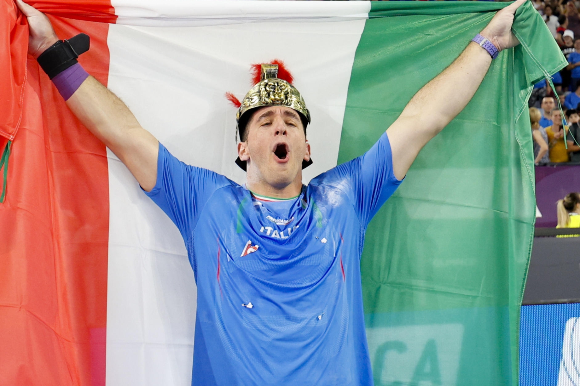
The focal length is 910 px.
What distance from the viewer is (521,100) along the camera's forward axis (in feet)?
13.6

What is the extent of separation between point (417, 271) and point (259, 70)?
45.5 inches

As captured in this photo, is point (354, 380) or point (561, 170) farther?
point (561, 170)

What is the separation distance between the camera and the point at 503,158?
4217 millimetres

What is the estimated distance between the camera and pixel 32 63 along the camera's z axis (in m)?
3.80

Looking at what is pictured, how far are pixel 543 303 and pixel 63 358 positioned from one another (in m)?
4.44

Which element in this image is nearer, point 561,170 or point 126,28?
point 126,28

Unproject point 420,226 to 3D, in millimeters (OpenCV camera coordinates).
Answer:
(592, 152, 4170)

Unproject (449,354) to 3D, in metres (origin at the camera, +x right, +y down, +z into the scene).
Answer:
(0.71, 0.72, 4.11)

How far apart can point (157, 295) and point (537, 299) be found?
417cm

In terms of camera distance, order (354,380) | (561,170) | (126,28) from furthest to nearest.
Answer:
1. (561,170)
2. (126,28)
3. (354,380)

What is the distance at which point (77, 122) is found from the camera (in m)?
3.90

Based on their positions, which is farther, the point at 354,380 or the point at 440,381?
the point at 440,381

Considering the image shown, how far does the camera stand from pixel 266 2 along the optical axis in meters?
4.08

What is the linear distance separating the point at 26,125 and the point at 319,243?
4.36 ft

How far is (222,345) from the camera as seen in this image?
3373mm

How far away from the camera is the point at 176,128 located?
408 cm

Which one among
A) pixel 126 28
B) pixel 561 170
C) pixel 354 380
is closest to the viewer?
pixel 354 380

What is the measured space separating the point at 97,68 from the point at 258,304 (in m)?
1.39

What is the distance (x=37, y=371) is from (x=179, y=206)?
86 centimetres

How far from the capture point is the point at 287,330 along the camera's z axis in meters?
3.29

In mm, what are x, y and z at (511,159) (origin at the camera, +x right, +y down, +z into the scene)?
(1012, -154, 4206)

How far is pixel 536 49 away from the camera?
4077 millimetres
